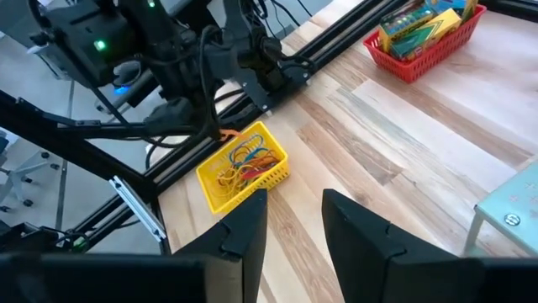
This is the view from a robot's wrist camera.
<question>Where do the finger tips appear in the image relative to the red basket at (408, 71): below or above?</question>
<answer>Below.</answer>
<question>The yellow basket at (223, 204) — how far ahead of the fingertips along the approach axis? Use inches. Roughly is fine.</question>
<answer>13in.</answer>
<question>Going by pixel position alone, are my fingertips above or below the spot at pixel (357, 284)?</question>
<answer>Above.</answer>
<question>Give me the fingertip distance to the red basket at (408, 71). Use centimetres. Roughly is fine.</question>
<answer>43cm.</answer>
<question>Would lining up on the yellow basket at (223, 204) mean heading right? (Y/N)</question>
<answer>N.</answer>
